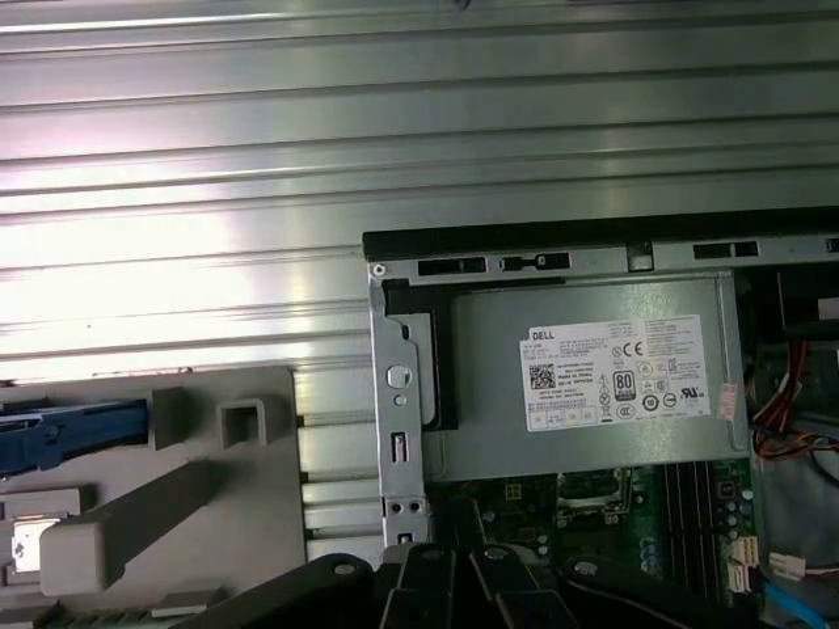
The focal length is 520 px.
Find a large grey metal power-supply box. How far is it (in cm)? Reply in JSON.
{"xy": [590, 380], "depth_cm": 21.4}
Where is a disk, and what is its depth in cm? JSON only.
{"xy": [66, 437], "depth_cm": 24.7}
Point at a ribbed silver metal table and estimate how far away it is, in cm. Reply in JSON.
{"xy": [329, 131], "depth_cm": 37.9}
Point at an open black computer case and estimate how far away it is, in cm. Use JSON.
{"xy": [525, 244], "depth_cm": 20.6}
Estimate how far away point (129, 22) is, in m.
0.38
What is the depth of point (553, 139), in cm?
38.3
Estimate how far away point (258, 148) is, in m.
0.38
